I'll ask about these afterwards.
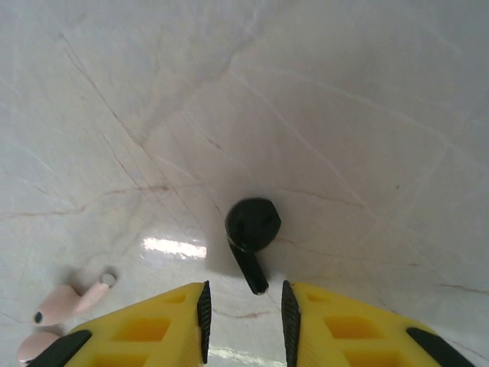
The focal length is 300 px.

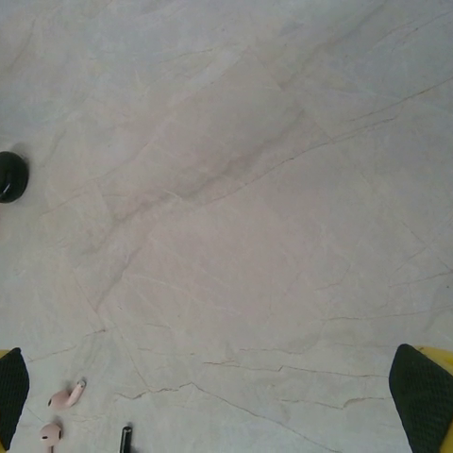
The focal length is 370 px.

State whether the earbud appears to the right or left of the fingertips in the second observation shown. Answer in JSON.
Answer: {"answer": "left"}
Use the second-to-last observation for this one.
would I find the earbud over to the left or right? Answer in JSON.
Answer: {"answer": "left"}
